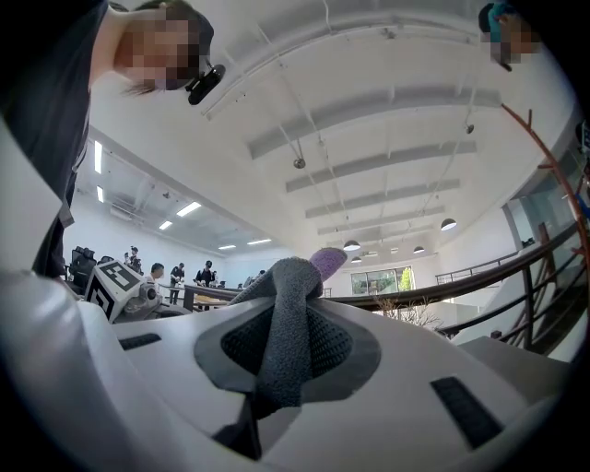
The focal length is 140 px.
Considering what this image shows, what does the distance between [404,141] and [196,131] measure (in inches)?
160.40

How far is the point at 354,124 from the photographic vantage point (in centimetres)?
196.2

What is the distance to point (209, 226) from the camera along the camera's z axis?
6.331 metres

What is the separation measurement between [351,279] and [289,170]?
5.797 metres

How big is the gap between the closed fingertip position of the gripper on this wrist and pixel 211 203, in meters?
2.181

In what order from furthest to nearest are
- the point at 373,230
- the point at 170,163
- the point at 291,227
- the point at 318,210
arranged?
the point at 373,230
the point at 318,210
the point at 291,227
the point at 170,163

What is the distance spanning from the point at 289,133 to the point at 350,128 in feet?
3.947

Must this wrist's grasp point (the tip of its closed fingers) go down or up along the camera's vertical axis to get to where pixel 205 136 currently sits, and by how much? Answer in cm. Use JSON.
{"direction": "up", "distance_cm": 155.1}

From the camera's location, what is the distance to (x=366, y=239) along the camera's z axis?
628.7cm

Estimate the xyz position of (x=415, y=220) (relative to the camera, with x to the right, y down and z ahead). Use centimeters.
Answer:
(532.3, -44.3, 485.5)

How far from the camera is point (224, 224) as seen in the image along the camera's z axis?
6.183 m

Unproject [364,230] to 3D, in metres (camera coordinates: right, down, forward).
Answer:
(3.489, -0.007, 6.245)

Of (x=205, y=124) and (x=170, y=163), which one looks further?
(x=205, y=124)

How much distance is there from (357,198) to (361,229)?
173.1cm

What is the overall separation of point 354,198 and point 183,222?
7.569 metres

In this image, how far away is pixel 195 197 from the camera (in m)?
1.724

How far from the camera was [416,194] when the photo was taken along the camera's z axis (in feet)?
11.695

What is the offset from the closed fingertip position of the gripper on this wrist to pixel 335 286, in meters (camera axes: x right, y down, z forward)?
(2.168, 2.709, 6.430)

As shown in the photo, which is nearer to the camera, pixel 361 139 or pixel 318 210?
pixel 361 139

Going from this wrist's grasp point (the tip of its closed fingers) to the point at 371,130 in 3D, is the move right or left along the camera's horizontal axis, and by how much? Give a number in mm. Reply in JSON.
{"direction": "right", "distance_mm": 1627}

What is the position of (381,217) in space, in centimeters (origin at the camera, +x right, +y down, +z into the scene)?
(362.3, -56.7, 508.3)

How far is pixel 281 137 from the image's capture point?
7.913 feet

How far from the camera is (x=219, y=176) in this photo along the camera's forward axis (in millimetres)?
2020

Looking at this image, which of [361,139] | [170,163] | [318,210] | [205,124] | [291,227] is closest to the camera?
[170,163]

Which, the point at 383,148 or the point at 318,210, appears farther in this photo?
the point at 318,210

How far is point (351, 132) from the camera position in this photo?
2329mm

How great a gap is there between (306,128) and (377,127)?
145.5 centimetres
